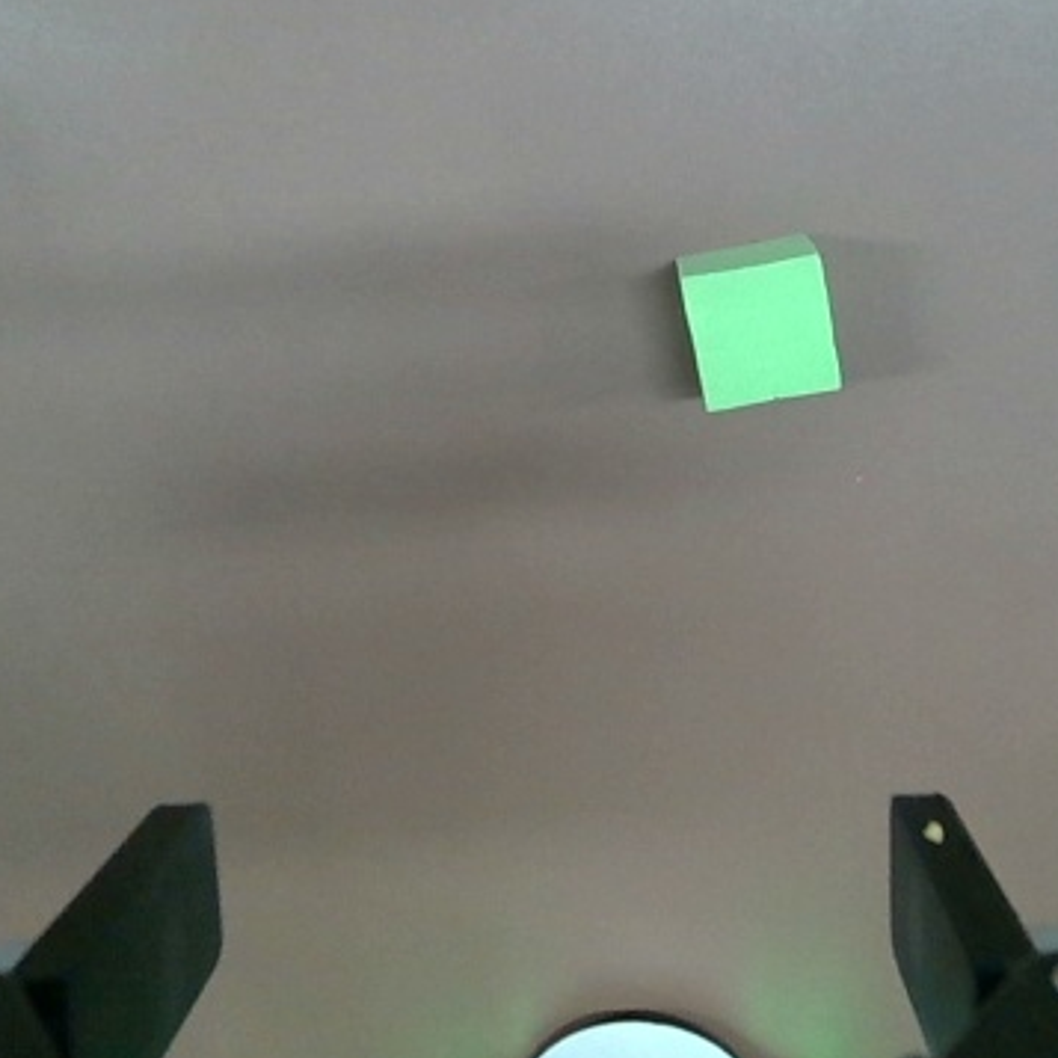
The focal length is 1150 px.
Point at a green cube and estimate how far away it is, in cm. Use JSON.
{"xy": [760, 294], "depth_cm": 48.0}
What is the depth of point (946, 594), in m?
0.58
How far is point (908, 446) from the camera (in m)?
0.56
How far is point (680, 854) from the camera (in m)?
0.63
